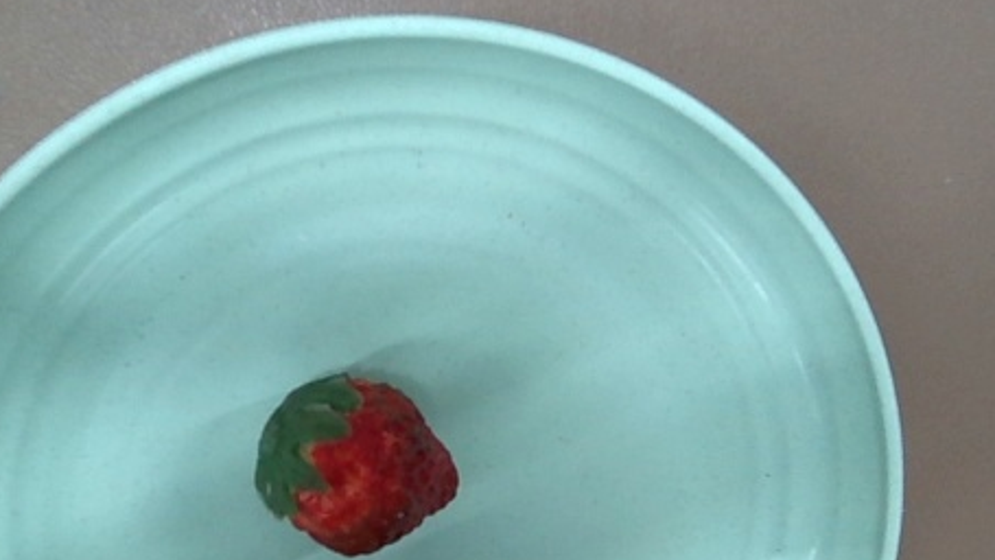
* **the plate depth estimate:** 16.2 centimeters
* **the strawberry at [355, 469] real width:** 3.1 centimeters
* **measured depth of the strawberry at [355, 469]:** 14.2 centimeters
